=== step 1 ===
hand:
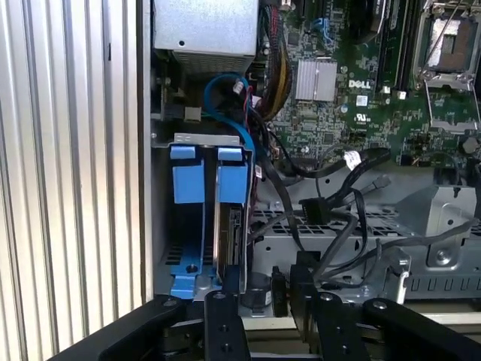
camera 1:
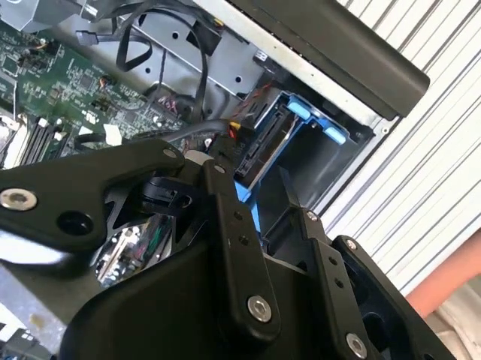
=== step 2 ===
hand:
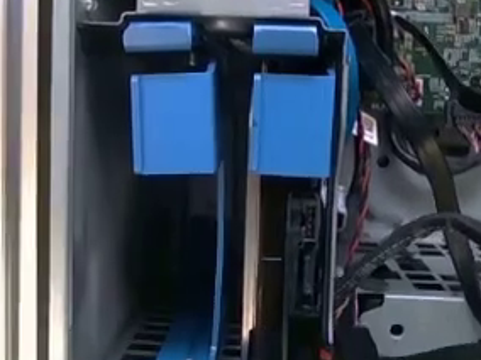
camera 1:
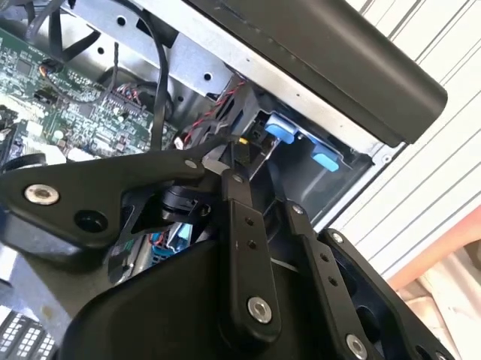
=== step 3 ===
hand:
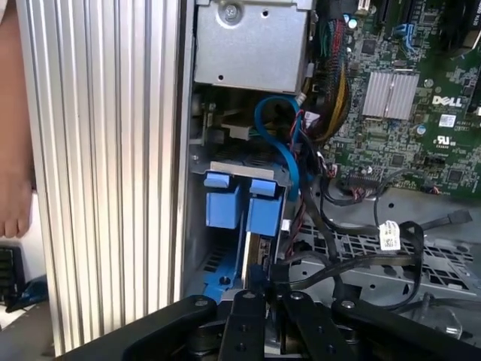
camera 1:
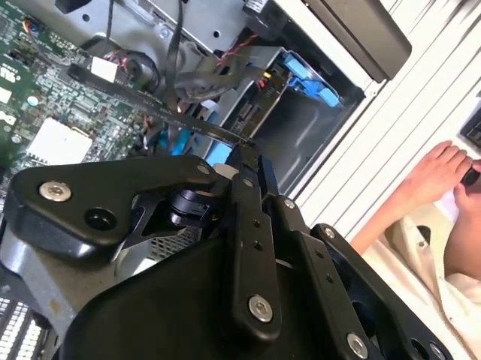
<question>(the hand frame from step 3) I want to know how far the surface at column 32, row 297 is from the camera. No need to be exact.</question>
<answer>607 mm.</answer>
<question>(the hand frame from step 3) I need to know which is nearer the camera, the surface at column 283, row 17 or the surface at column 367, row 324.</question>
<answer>The surface at column 367, row 324.</answer>
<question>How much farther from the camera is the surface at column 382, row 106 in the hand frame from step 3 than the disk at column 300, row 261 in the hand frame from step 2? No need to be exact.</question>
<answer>106 mm.</answer>
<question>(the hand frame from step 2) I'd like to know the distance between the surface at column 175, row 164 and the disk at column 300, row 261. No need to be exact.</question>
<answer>43 mm.</answer>
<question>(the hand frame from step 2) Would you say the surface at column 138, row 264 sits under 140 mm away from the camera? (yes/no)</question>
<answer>No.</answer>
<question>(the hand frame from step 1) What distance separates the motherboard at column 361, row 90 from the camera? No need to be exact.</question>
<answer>340 mm.</answer>
